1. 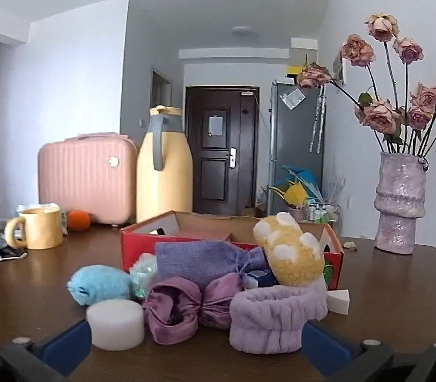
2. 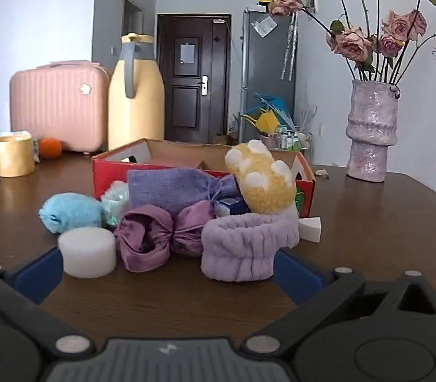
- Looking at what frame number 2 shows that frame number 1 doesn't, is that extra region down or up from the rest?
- down
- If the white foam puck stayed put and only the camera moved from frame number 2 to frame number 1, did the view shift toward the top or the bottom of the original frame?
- the top
